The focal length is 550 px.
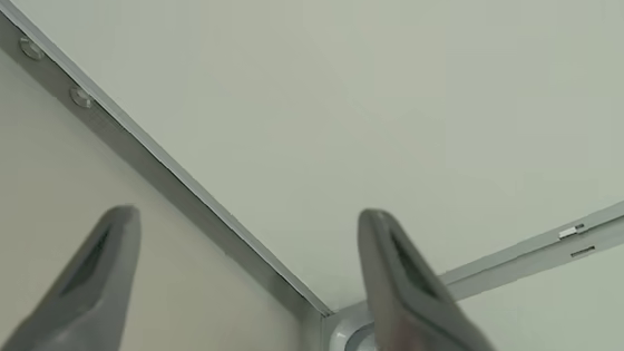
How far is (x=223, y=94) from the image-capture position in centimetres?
77.0

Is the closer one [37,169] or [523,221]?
[37,169]

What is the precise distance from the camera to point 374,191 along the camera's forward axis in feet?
2.810

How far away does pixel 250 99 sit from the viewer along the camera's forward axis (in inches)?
30.46

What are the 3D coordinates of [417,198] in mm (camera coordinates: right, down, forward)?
(158, 38, 861)

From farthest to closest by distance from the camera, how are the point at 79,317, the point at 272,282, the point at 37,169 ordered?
1. the point at 272,282
2. the point at 37,169
3. the point at 79,317

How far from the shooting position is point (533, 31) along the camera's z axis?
2.339ft

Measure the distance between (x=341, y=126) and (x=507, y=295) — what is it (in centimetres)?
44.4

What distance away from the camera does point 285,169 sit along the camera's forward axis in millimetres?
838

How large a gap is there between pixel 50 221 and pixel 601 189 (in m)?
0.779

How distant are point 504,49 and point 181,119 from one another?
17.19 inches

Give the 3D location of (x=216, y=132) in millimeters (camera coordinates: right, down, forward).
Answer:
(-141, -64, 802)

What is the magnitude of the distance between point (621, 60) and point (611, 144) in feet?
0.411

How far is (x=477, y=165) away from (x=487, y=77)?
0.445 feet

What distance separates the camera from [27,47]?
800 mm

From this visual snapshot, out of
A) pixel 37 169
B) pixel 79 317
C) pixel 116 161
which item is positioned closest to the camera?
pixel 79 317

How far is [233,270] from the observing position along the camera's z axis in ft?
3.224

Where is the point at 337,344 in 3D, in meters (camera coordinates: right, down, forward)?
(0.047, 0.313, 0.993)

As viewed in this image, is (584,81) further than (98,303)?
Yes

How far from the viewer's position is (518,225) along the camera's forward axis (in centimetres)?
88.7

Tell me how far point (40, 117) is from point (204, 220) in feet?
1.129

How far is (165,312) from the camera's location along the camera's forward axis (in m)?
0.779
